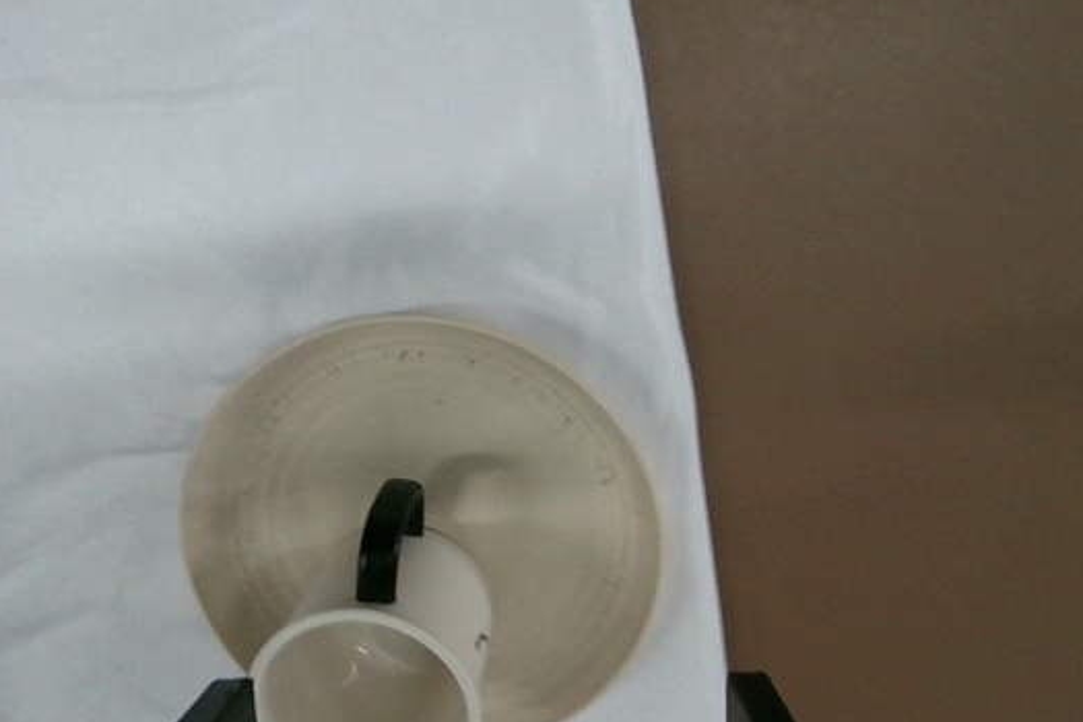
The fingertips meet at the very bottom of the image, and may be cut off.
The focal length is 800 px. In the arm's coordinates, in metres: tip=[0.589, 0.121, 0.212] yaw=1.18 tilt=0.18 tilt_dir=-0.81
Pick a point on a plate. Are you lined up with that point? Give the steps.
Plate: pixel (531, 448)
Going straight down, the gripper lands at: (551, 399)
Gap right in the image ≈ -0.010 m
Gap up in the image ≈ -0.025 m
Image right, in the arm's axes = (cos(yaw), sin(yaw)) = (cos(1.18), sin(1.18)) = (0.381, 0.925)
Image up, in the arm's axes = (-sin(yaw), cos(yaw)) = (-0.925, 0.381)
Move = gap right · image right + gap up · image up = -0.010 · (0.381, 0.925) + (-0.025) · (-0.925, 0.381) = (0.019, -0.019) m
New position = tip + move = (0.589, 0.121) + (0.019, -0.019) = (0.608, 0.102) m
Distance to move = √(0.019² + (-0.019)²) = 0.027 m
Lined up (within 0.02 m)? 0.027 ≥ 0.02, so no
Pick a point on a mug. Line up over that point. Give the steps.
Mug: pixel (376, 702)
Going straight down, the gripper lands at: (551, 399)
Gap right in the image ≈ -0.092 m
Gap up in the image ≈ -0.161 m
Image right, in the arm's axes = (cos(yaw), sin(yaw)) = (cos(1.18), sin(1.18)) = (0.381, 0.925)
Image up, in the arm's axes = (-sin(yaw), cos(yaw)) = (-0.925, 0.381)
Move = gap right · image right + gap up · image up = -0.092 · (0.381, 0.925) + (-0.161) · (-0.925, 0.381) = (0.114, -0.146) m
New position = tip + move = (0.589, 0.121) + (0.114, -0.146) = (0.703, -0.025) m
Distance to move = √(0.114² + (-0.146)²) = 0.185 m
Already lined up (within 0.02 m)? 0.185 ≥ 0.02, so no
